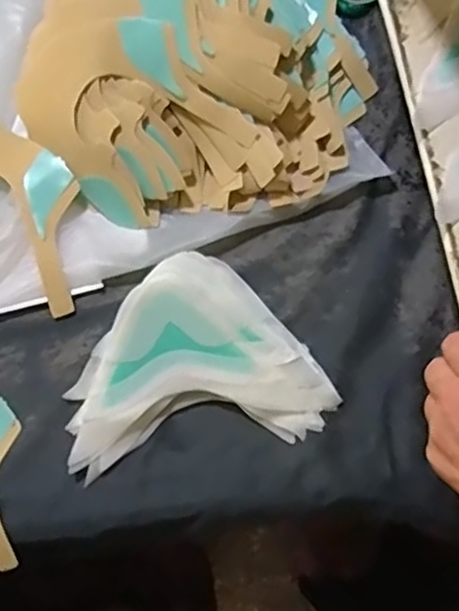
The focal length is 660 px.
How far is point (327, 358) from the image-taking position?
0.556m

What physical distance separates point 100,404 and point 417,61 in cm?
36.2

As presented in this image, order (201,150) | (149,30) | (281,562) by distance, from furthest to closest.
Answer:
(281,562)
(201,150)
(149,30)

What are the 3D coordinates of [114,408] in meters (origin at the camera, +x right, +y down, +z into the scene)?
(-0.093, 0.082, 0.534)

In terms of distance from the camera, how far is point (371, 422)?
538 millimetres

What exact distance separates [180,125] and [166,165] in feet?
0.129

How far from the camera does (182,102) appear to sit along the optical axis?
1.812ft

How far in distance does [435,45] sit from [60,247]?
13.58 inches

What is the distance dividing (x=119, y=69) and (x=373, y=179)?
9.44 inches

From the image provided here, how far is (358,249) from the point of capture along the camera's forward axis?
0.578 meters

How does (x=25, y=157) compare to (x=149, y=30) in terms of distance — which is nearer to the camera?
(x=149, y=30)

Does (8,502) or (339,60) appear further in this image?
(339,60)

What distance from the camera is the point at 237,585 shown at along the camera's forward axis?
1.256 meters

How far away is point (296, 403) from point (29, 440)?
22.2 centimetres

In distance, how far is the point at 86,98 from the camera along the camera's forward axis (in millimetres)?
549

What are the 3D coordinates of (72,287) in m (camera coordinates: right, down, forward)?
(-0.136, -0.016, 0.570)

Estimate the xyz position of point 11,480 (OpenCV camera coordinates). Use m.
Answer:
(-0.177, 0.141, 0.539)

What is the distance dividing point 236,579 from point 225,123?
972 mm

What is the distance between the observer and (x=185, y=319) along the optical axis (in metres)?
0.530

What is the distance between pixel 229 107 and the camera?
1.793ft

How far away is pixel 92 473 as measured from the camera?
537 mm

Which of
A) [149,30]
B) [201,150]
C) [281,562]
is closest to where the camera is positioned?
[149,30]
